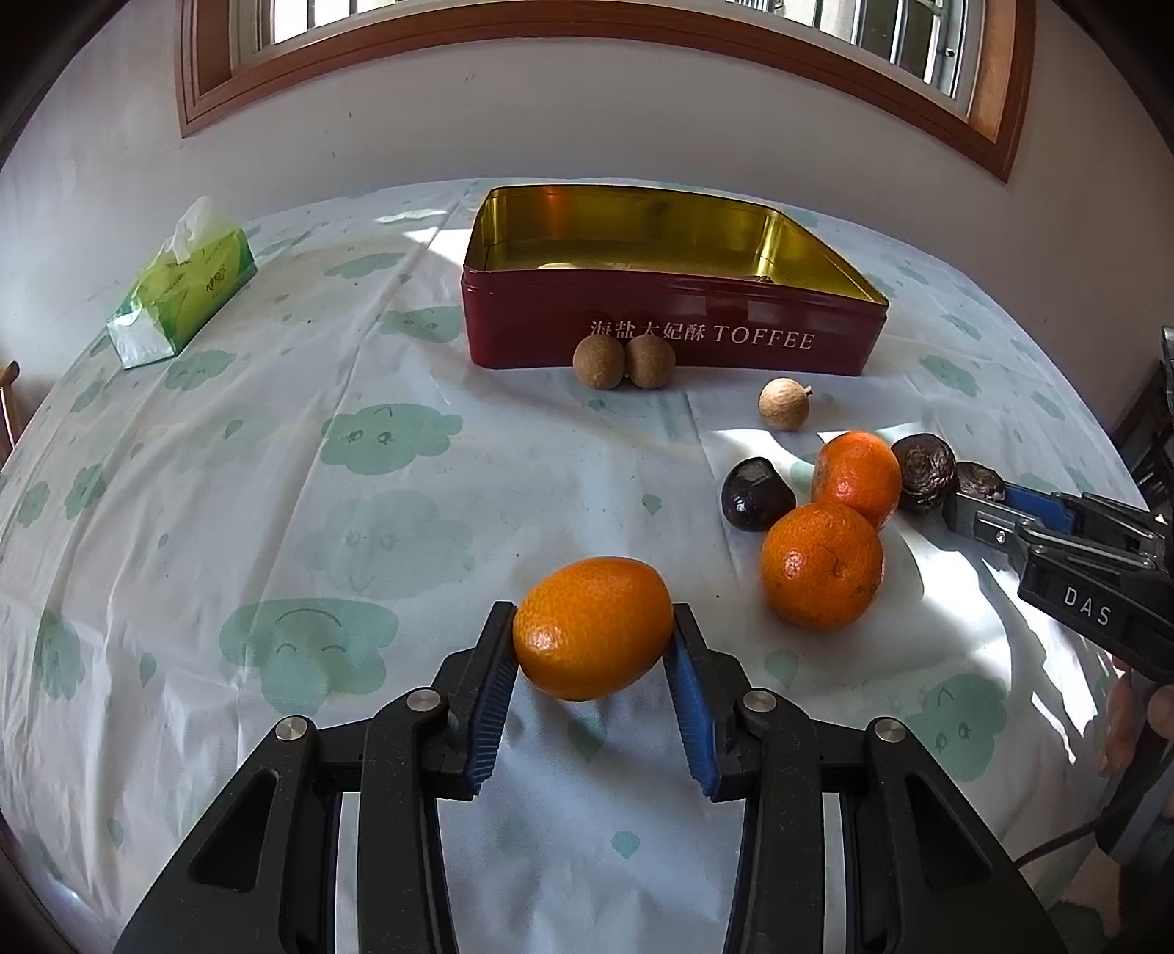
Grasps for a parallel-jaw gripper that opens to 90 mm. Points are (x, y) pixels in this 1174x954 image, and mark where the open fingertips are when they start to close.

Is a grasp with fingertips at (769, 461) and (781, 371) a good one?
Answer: No

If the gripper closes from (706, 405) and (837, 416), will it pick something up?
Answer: Yes

